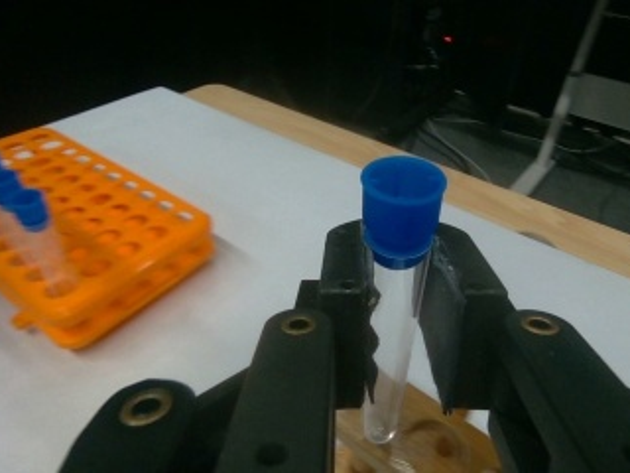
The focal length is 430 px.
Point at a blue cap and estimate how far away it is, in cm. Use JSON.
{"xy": [402, 180], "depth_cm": 7.1}
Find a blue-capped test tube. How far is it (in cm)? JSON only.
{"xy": [38, 249], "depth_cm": 23.4}
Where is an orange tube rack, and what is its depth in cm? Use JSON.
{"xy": [136, 241], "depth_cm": 29.7}
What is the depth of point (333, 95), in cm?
159.5
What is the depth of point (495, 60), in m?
1.686
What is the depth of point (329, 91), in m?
1.589
